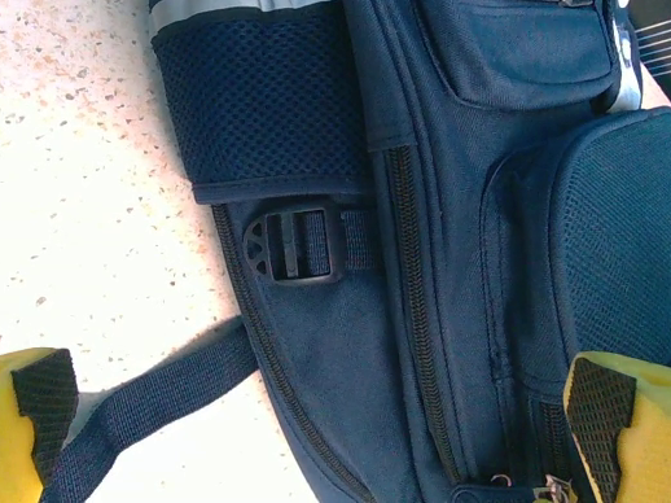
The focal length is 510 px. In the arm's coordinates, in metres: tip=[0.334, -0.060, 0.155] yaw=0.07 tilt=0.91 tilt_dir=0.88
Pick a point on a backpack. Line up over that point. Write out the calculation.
Backpack: pixel (439, 270)
Where the gripper would land: (80, 313)
Offset right in the picture ≈ 0.086 m
Offset up in the picture ≈ 0.018 m
Picture right, in the arm's axes = (cos(yaw), sin(yaw)) = (cos(0.07), sin(0.07)) = (0.998, 0.070)
Picture up, in the arm's axes = (-sin(yaw), cos(yaw)) = (-0.070, 0.998)
Move = offset right * picture right + offset up * picture up = 0.086 * (0.998, 0.070) + 0.018 * (-0.070, 0.998) = (0.085, 0.024) m
New position = tip + move = (0.334, -0.060) + (0.085, 0.024) = (0.419, -0.036) m
Distance to move = sqrt(0.085^2 + 0.024^2) = 0.088 m
Lined up before moving (within 0.02 m)? 0.088 >= 0.02, so no
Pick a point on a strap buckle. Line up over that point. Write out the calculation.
Strap buckle: pixel (295, 244)
Where the gripper would land: (80, 313)
Offset right in the picture ≈ 0.064 m
Offset up in the picture ≈ 0.028 m
Picture right, in the arm's axes = (cos(yaw), sin(yaw)) = (cos(0.07), sin(0.07)) = (0.998, 0.070)
Picture up, in the arm's axes = (-sin(yaw), cos(yaw)) = (-0.070, 0.998)
Move = offset right * picture right + offset up * picture up = 0.064 * (0.998, 0.070) + 0.028 * (-0.070, 0.998) = (0.062, 0.032) m
New position = tip + move = (0.334, -0.060) + (0.062, 0.032) = (0.396, -0.028) m
Distance to move = sqrt(0.062^2 + 0.032^2) = 0.070 m
Lined up before moving (within 0.02 m)? 0.070 >= 0.02, so no
